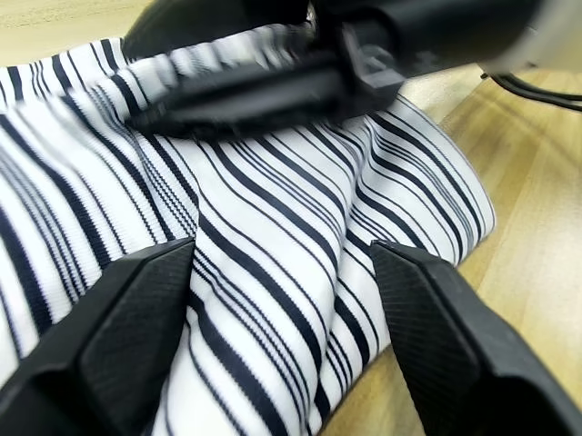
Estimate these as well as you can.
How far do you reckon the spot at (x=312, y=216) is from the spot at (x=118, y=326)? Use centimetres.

6.6 cm.

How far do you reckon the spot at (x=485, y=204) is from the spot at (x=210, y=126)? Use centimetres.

13.4 cm.

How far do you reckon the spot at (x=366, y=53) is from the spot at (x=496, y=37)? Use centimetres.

6.2 cm.

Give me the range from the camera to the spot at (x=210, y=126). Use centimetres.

10.4 cm.

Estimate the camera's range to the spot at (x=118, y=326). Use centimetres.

5.8 cm.

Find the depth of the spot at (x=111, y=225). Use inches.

3.5 in.

